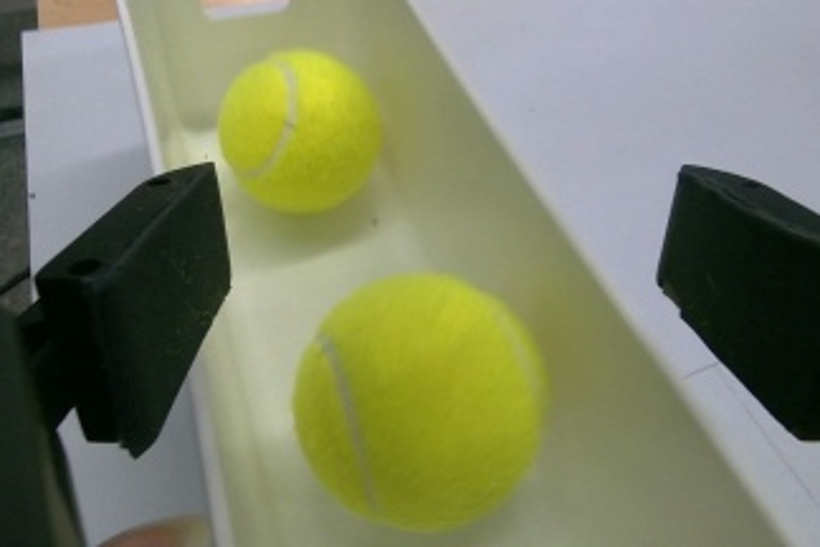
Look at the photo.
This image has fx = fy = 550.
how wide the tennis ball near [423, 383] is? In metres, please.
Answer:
0.067 metres
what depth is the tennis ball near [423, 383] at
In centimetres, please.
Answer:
13.9 centimetres
